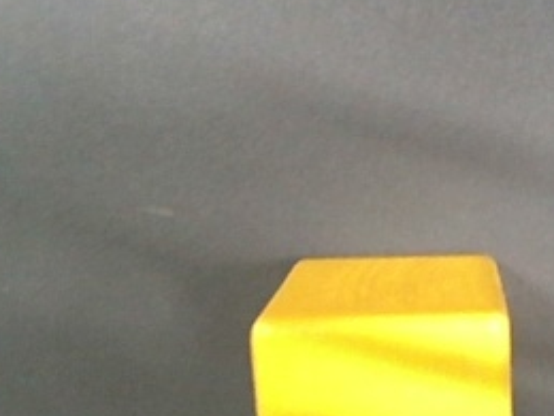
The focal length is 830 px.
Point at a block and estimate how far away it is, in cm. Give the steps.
Position in the image: (384, 412)
Edge pixels: (257, 408), (511, 404)
Size in the image = √((511 - 257)² + (408 - 404)²) = 254 px
Real size ≈ 4.8 cm
Depth = focal length · real size / size in the image = 830 · 4.8 / 254 = 15.7 cm
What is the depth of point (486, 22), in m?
0.197
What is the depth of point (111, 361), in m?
0.216
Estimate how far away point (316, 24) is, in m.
0.199
